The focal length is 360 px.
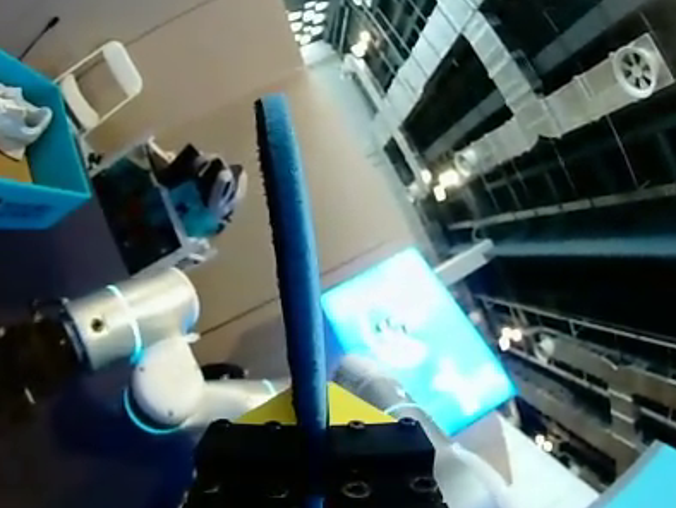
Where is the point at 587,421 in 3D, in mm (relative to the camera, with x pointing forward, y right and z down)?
(5013, 4638, 3090)

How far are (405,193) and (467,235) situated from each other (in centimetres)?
161.6

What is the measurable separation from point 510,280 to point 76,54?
697.6cm

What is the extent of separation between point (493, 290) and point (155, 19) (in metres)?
6.919

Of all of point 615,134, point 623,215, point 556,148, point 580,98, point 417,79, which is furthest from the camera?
point 417,79

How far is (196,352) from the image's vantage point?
223.6 cm

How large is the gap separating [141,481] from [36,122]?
0.742 metres

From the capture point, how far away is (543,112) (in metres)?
3.233

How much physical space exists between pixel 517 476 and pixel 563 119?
3.400 metres

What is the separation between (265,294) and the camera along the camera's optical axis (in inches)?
90.78

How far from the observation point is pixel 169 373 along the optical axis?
398mm

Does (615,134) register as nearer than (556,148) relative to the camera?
Yes

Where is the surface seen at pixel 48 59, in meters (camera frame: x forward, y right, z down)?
(1.470, -1.780, -1.208)

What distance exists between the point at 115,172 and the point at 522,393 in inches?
312.64

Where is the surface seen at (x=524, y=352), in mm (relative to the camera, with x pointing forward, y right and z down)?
(6390, 3721, 1970)

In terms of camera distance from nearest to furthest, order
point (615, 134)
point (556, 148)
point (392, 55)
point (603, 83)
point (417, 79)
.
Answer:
1. point (603, 83)
2. point (615, 134)
3. point (556, 148)
4. point (417, 79)
5. point (392, 55)

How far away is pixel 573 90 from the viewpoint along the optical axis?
2.646 meters

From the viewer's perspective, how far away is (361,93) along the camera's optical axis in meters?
7.064

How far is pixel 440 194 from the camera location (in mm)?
6962

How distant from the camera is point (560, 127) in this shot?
10.228 ft

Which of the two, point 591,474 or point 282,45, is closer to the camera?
point 282,45

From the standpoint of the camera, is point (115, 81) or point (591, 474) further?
point (591, 474)

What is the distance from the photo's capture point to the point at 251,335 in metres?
2.263
